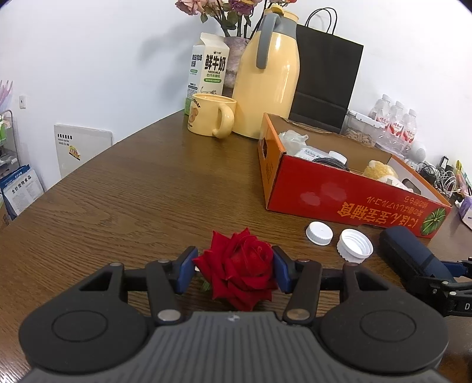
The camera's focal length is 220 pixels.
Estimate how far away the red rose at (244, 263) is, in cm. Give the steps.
Physical span ≈ 4.3 cm
Endpoints: (210, 283), (272, 249)
Span in pixels = sqrt((272 - 210)^2 + (283 - 249)^2) = 71 px
Depth = focal length * physical span / span in pixels = 220 * 4.3 / 71 = 13.3 cm
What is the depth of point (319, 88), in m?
0.517
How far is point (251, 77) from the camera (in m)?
0.409
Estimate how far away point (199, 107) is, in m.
0.405
